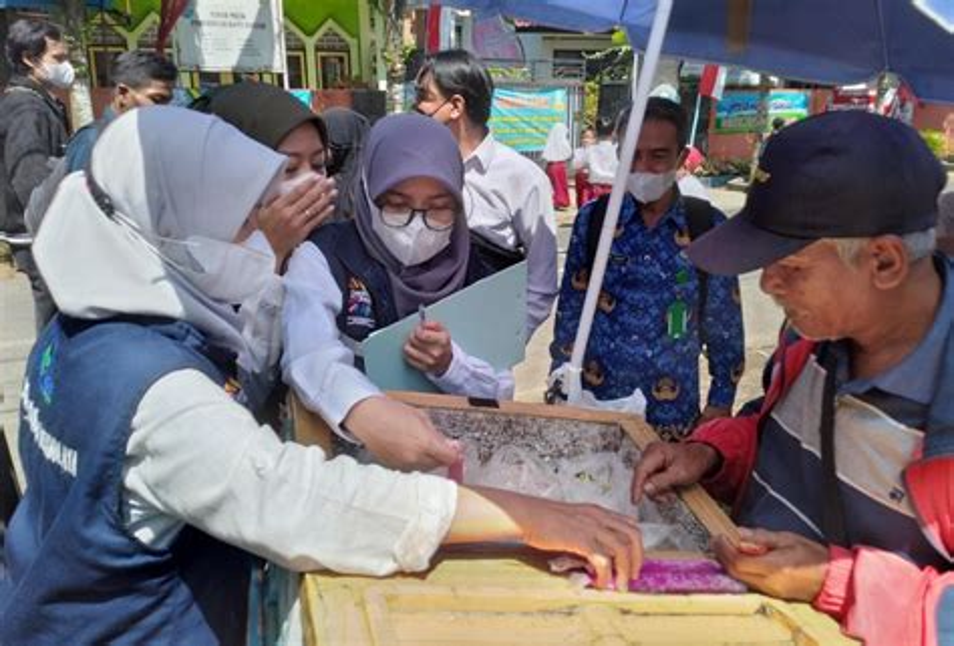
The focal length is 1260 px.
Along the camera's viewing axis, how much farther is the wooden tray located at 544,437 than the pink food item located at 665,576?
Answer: 0.3 metres.
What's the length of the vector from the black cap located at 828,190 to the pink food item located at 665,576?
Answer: 0.4 metres.
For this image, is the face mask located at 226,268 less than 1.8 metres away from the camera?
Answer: Yes.
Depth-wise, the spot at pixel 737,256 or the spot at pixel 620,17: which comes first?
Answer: The spot at pixel 737,256.
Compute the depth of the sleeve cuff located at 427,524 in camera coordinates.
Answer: 1.3 metres.
